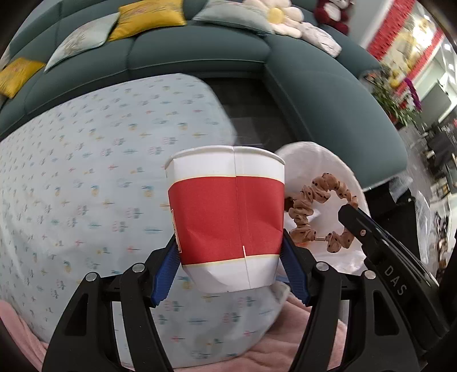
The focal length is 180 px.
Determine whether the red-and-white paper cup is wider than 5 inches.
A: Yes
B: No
B: No
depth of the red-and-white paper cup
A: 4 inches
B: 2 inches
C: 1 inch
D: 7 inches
A: 4 inches
